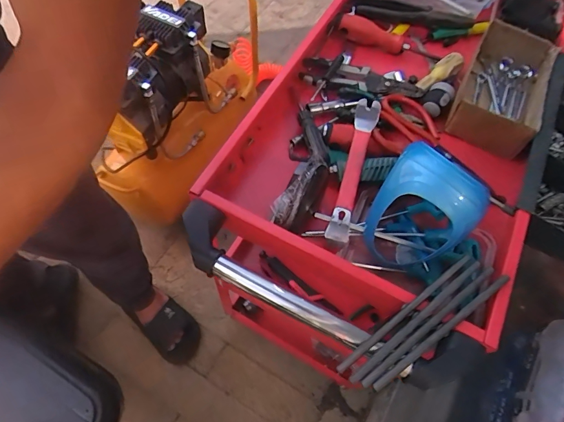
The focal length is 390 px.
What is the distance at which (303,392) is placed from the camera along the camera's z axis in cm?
96.7

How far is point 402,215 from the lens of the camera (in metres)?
0.478

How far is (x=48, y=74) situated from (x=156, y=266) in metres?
0.923

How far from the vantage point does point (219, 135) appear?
1.055 m

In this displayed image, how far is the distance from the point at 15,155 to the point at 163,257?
0.908 meters

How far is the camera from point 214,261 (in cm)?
40.3

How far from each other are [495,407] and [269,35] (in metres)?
1.428

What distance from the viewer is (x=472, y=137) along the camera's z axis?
1.742ft

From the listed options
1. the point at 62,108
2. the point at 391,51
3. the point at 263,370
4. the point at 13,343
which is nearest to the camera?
the point at 62,108

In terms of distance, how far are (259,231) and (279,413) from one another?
2.306 ft

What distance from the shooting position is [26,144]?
0.241 m

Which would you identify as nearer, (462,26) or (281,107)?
(281,107)

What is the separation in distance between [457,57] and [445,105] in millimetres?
118

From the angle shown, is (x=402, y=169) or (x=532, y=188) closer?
(x=402, y=169)

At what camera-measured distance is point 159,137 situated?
830 mm

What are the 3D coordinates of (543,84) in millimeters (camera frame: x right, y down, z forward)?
(380, -184, 556)

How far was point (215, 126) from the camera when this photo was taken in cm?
106.5

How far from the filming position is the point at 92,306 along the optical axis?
101.6 cm

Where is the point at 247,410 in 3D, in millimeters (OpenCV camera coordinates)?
(-83, 484, 950)

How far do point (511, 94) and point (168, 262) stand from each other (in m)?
0.915

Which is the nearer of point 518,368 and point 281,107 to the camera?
point 281,107

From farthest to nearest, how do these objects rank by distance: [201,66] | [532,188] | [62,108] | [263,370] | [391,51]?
1. [263,370]
2. [201,66]
3. [391,51]
4. [532,188]
5. [62,108]

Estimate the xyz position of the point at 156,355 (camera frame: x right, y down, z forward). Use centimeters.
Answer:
(-31.7, 36.5, 98.8)
